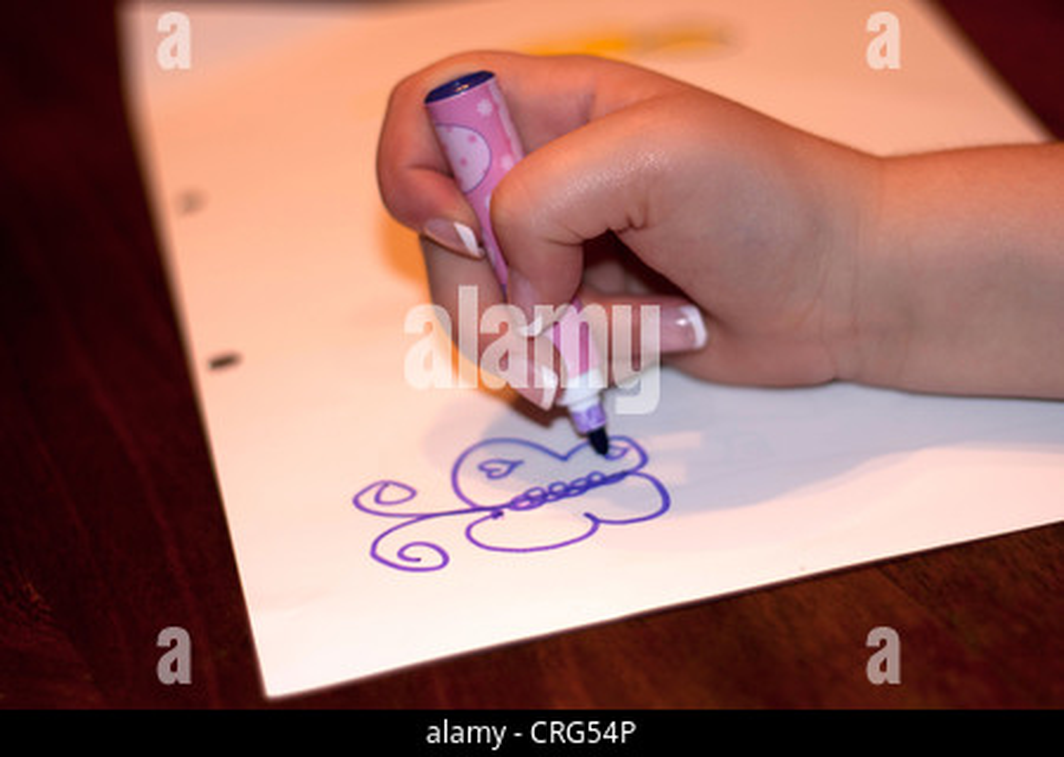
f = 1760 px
**Question:** How far back from the lens is the pink marker in cm? Use a full sentence.
**Answer:** The camera depth at the pink marker is 46.4 cm.

